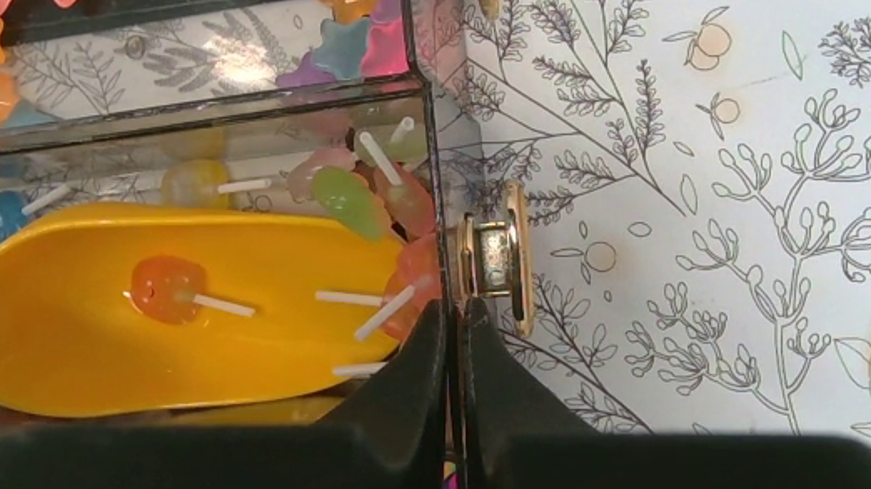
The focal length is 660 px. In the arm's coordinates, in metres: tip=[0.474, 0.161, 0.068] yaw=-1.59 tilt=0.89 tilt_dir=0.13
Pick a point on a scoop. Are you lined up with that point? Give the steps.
Scoop: at (40, 334)
Where the gripper would land if lowered vertically: (491, 292)
Error right in the image ≈ -0.120 m
Error up in the image ≈ -0.010 m
Image right, in the arm's axes = (cos(yaw), sin(yaw)) = (cos(-1.59), sin(-1.59)) = (-0.019, -1.000)
Image up, in the arm's axes = (-sin(yaw), cos(yaw)) = (1.000, -0.019)
Move = error right × image right + error up × image up = -0.120 × (-0.019, -1.000) + (-0.010) × (1.000, -0.019) = (-0.008, 0.120) m
Target = tip + move = (0.474, 0.161) + (-0.008, 0.120) = (0.466, 0.281) m
Distance to move = √((-0.008)² + 0.120²) = 0.120 m
Lined up (within 0.02 m)? 0.120 ≥ 0.02, so no
